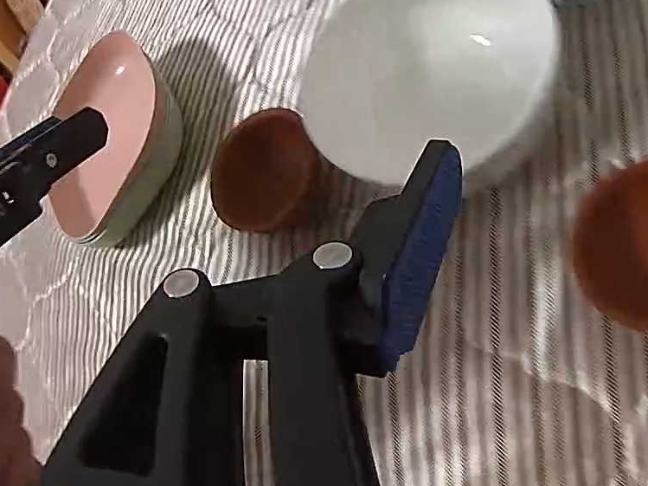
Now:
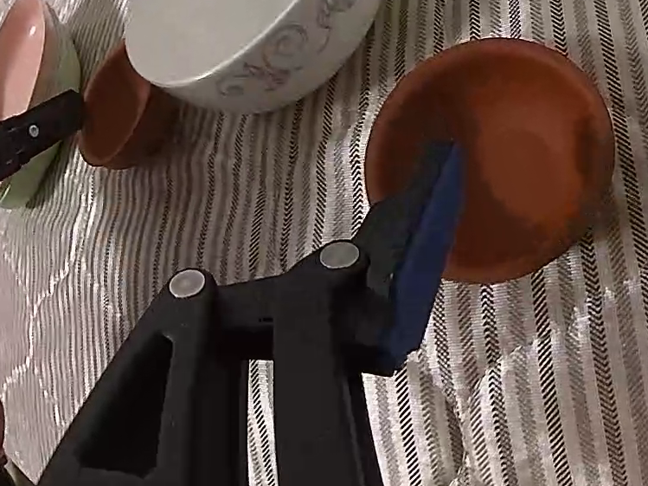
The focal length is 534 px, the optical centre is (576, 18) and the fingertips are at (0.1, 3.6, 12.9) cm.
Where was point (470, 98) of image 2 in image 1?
[632, 198]
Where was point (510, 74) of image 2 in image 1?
out of view
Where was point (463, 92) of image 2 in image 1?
[627, 195]
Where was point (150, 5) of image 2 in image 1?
[325, 85]
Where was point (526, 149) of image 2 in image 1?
out of view
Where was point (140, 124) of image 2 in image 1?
[301, 196]
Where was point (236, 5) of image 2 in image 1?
[414, 98]
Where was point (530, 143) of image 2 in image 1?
out of view
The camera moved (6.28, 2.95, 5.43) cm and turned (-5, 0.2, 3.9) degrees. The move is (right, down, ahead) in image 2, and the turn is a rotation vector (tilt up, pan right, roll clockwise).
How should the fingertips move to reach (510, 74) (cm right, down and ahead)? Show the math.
In image 1: out of view, so can't triangulate
Estimated depth ≈ 15.7 cm
Right of the camera = (x − centre x) × depth ÷ focal length = (510 − 576) × 15.7 ÷ 534 = -1.9 cm
Down from the camera = (y − centre y) × depth ÷ focal length = (74 − 18) × 15.7 ÷ 534 = 1.6 cm
Offset = (right, down, depth) − fingertips = (-1.9, 1.6, 15.7) − (0.1, 3.6, 12.9) = (-2.0, -2.0, 2.8) cm
Between the fingers? no
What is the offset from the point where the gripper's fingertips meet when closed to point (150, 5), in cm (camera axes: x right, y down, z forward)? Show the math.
In image 1: (325, 85)
Lens distortion: too large to triangulate
Estimated depth ≈ 17.1 cm
Right of the camera ≈ -17.8 cm
Down from the camera ≈ -0.5 cm
Offset = (right, down, depth) − fingertips = (-17.8, -0.5, 17.1) − (0.1, 3.6, 12.9) = (-17.9, -4.1, 4.2) cm
Between the fingers? no
